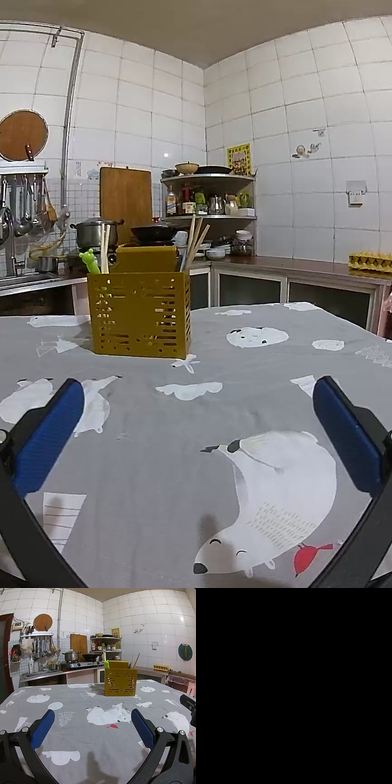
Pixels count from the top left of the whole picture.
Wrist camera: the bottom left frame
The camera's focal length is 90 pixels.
How far does the camera sit from the point at (x=108, y=611)?
Answer:
199.3 centimeters
How much distance separates the camera from the yellow slotted utensil holder near (x=120, y=682)?
Answer:
42.2 centimeters
Does the point at (x=78, y=640) or the pot near (x=72, y=656) sit farther from the camera?
Answer:
the point at (x=78, y=640)
which one closer to camera, the point at (x=108, y=753) or the point at (x=141, y=732)?
Answer:
the point at (x=141, y=732)
Camera distance of the point at (x=40, y=622)?
Answer:
112.0 centimeters
The yellow slotted utensil holder near (x=120, y=682) to the pot near (x=72, y=656), how far?
Answer:
118.5 centimeters
Depth ordering question: the point at (x=101, y=612) in front of the point at (x=112, y=737) relative to the camera? Yes or no?
Answer:
no
